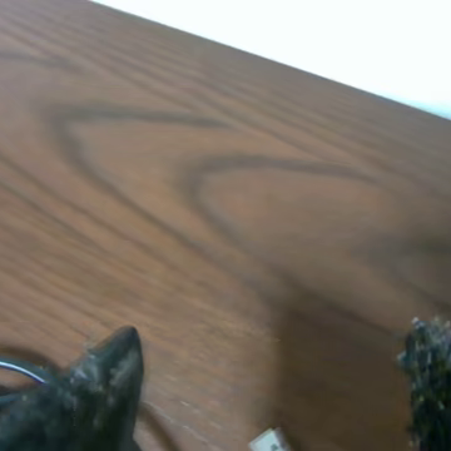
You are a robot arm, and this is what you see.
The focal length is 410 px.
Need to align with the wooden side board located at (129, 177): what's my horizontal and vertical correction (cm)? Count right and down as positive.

(-7.4, -0.4)

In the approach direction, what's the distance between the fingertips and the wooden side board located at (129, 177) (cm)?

13.4

